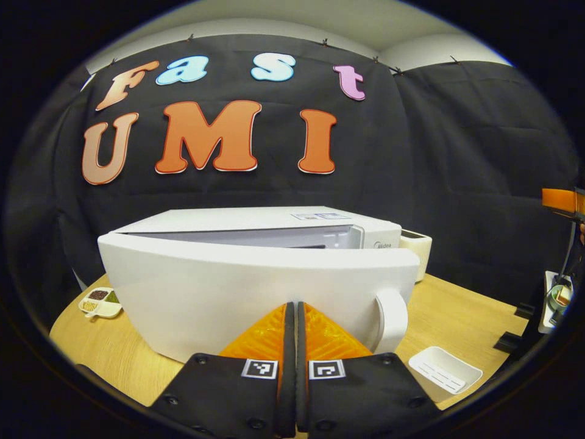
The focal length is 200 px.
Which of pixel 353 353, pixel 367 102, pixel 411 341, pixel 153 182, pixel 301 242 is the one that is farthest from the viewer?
pixel 367 102

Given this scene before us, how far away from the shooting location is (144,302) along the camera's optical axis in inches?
4.73

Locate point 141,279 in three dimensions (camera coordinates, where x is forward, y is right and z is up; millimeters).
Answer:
(119, -126, -56)

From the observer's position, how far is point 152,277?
0.12 m

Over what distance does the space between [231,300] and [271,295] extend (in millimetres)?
30

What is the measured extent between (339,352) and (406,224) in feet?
3.41

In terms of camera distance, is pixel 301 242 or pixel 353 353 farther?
pixel 301 242

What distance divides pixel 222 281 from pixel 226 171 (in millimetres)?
574

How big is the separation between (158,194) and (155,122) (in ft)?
1.01

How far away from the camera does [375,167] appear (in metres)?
0.82

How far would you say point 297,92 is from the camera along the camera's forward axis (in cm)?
65.1

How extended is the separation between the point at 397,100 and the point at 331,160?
0.76 meters

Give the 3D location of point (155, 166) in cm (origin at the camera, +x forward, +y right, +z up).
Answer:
(52.6, -47.1, 20.8)

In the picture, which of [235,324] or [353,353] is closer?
[353,353]

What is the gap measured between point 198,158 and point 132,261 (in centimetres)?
56.4

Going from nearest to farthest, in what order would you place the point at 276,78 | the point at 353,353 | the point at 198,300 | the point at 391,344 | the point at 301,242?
1. the point at 353,353
2. the point at 391,344
3. the point at 198,300
4. the point at 301,242
5. the point at 276,78

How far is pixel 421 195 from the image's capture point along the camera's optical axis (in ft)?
2.90

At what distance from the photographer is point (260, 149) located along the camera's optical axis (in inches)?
25.30

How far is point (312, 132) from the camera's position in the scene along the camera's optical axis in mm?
697

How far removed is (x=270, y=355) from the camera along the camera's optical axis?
7.2 centimetres

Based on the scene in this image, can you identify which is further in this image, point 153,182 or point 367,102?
point 367,102

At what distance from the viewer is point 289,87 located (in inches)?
25.06

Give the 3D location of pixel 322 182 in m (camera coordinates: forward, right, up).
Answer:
(0.740, 0.117, 0.163)
